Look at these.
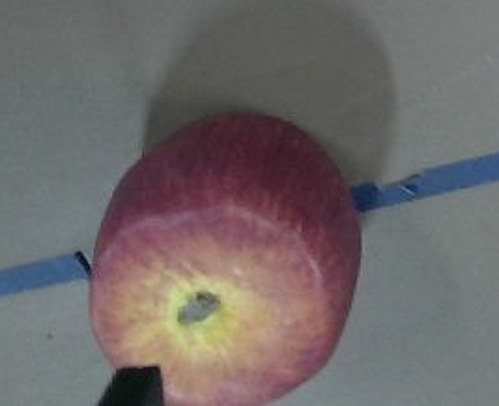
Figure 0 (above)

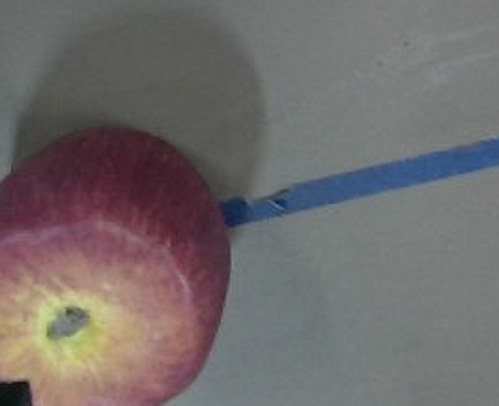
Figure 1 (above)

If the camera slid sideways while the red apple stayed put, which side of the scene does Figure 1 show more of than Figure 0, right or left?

right

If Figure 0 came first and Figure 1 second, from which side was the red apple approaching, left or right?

right

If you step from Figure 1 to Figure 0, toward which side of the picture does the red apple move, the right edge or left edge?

right edge

